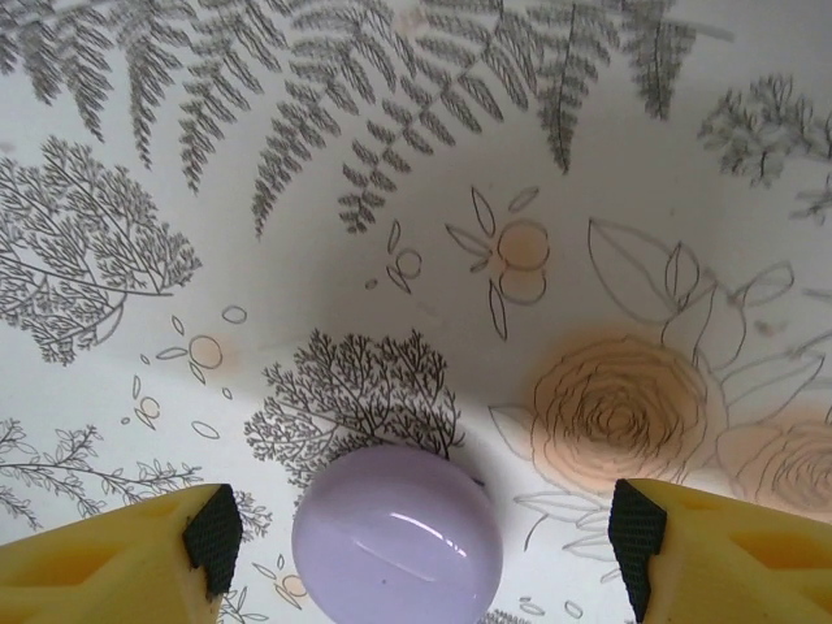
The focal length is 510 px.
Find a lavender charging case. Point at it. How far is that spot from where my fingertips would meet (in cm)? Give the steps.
Where the fingertips would meet: at (426, 505), depth ≈ 9.3 cm
Lavender charging case: at (397, 545), depth ≈ 10.8 cm
Ahead = object depth - fingertip depth = 10.8 - 9.3 = 1.5 cm
Right of the fingertips ≈ -0.6 cm
Down from the fingertips ≈ 1.4 cm
Total distance = √(ahead² + right² + down²) = √(1.5² + (-0.6)² + 1.4²) = 2.1 cm
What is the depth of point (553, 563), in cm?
12.4
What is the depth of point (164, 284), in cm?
12.3
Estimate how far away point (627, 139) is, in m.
0.10
